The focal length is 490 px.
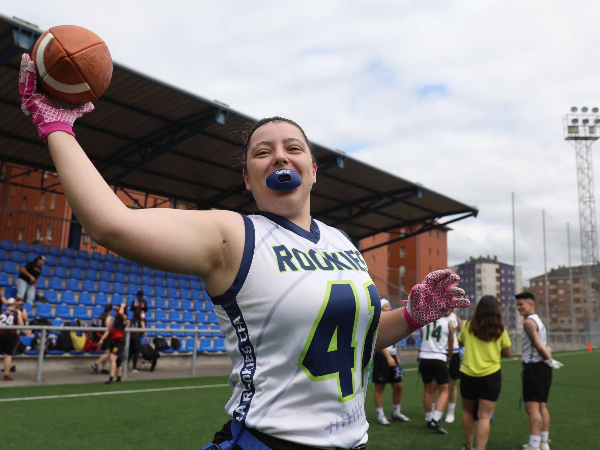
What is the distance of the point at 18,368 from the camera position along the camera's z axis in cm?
1218

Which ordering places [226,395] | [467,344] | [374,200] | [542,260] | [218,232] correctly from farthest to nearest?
1. [542,260]
2. [374,200]
3. [226,395]
4. [467,344]
5. [218,232]

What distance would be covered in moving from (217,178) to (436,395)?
12.2m

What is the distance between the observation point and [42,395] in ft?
29.5

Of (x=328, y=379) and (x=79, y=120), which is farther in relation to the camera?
(x=79, y=120)

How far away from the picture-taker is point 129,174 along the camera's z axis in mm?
17482

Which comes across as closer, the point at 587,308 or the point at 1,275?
the point at 1,275

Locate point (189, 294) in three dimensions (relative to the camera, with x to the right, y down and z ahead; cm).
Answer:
(-458, 289, 2025)

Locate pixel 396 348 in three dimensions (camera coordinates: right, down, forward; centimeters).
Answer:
(206, 263, 1047)

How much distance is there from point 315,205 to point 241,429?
21433 millimetres

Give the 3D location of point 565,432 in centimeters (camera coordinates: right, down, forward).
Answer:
(424, 333, 785)

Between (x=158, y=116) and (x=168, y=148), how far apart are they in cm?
127

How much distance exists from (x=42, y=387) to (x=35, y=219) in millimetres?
11626

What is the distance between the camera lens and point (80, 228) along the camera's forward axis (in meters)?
19.0

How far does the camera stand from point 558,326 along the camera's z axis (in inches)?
1655

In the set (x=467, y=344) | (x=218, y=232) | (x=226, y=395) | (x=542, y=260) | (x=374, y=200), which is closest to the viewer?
(x=218, y=232)

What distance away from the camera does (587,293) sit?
40.8 m

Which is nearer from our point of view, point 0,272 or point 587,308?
point 0,272

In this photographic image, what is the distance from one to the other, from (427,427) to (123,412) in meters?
4.90

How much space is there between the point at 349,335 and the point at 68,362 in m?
13.5

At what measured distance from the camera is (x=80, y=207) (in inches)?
48.2

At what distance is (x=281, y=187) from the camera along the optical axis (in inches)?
67.1

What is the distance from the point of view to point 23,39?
10185 millimetres
